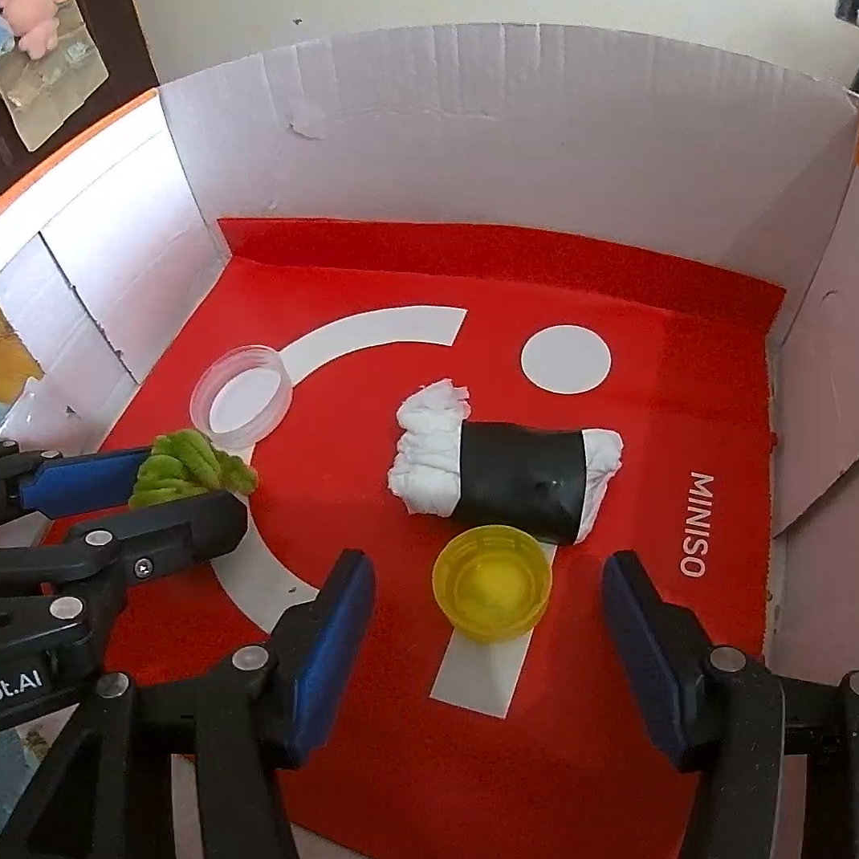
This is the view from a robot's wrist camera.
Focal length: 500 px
Input: Checking: how far is the yellow cap from my camera right now? Roughly is fine.
Output: About 0.13m
Input: Does the yellow cap fit in 0.07m of space side to side? True or false?
Output: True
